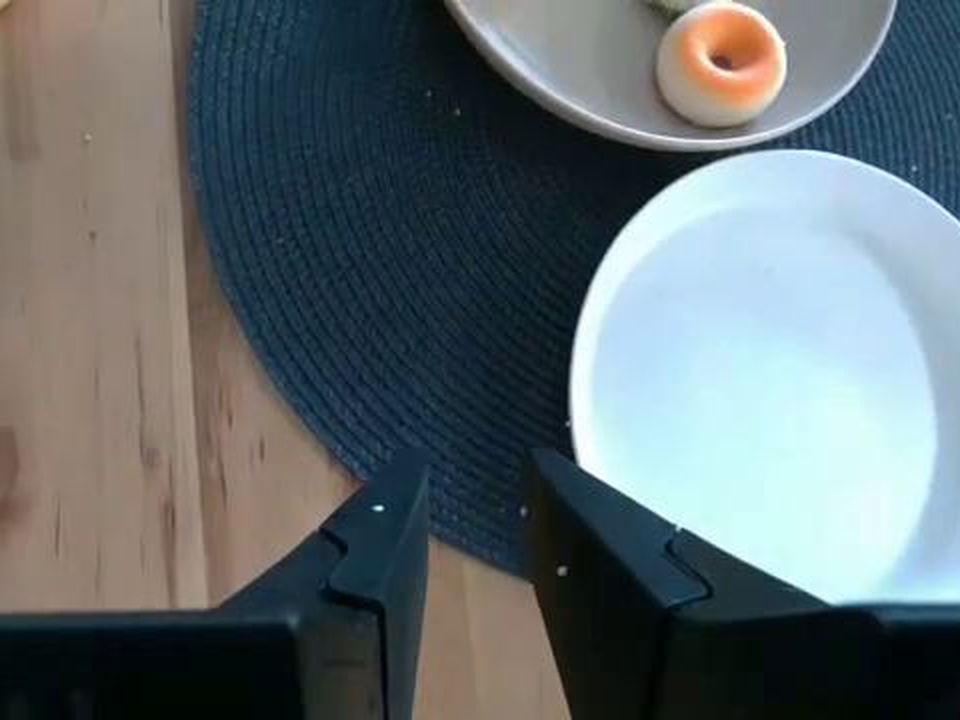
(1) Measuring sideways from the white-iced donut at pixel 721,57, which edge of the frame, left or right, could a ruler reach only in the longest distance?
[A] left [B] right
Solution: A
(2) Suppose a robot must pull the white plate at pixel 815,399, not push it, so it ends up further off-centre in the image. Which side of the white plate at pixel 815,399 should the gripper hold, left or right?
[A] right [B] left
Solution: A
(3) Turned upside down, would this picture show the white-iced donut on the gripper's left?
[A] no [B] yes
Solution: B
